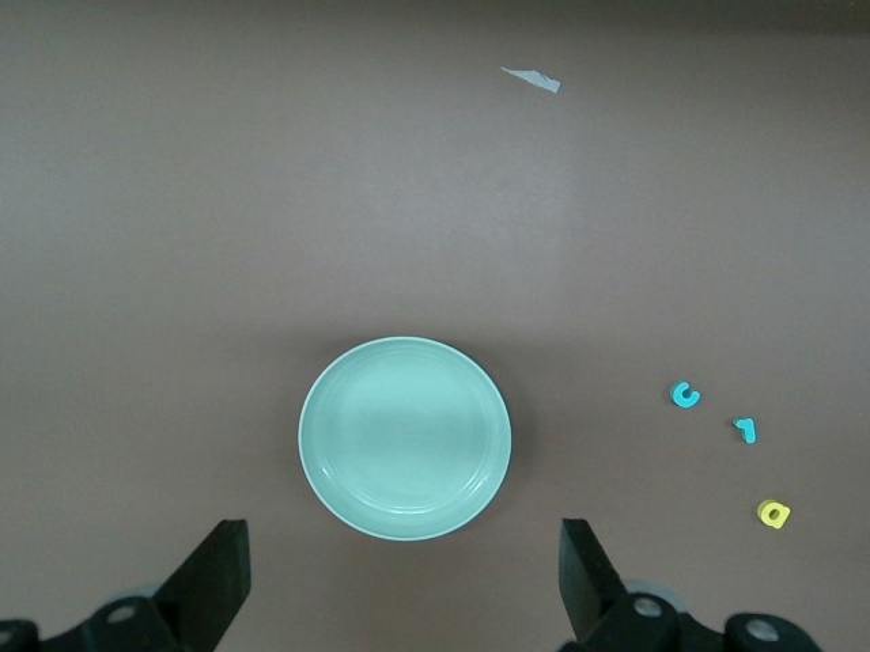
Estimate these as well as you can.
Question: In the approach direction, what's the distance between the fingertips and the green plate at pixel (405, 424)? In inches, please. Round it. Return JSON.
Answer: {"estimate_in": 13}

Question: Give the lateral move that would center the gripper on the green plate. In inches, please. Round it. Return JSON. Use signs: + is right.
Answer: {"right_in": -1}

